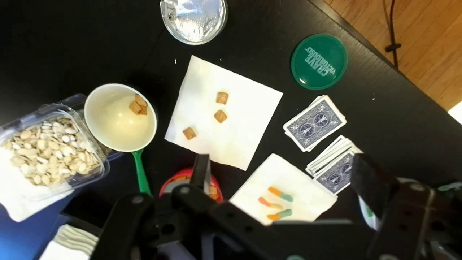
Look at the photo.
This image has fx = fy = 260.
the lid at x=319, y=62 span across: 8.9 centimeters
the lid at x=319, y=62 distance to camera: 42.9 centimeters
